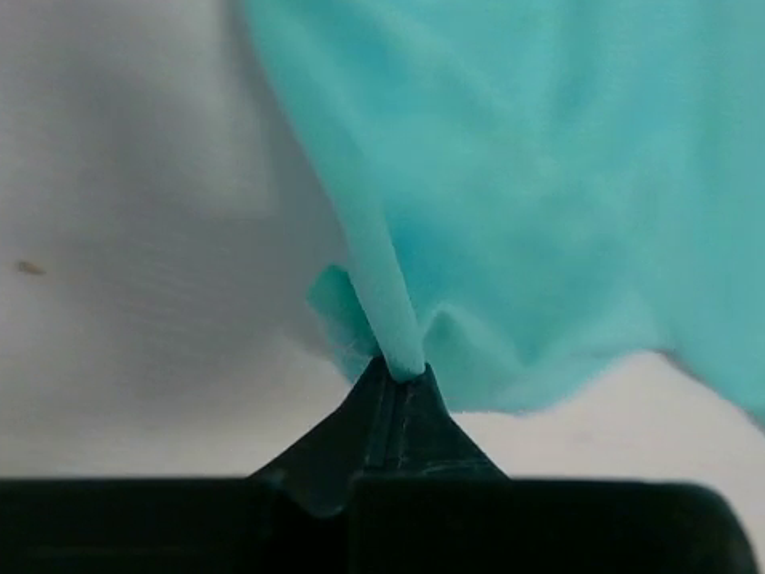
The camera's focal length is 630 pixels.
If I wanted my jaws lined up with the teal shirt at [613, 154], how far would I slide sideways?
About 61 mm right.

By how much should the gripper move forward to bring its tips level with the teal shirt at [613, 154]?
Close to 71 mm.

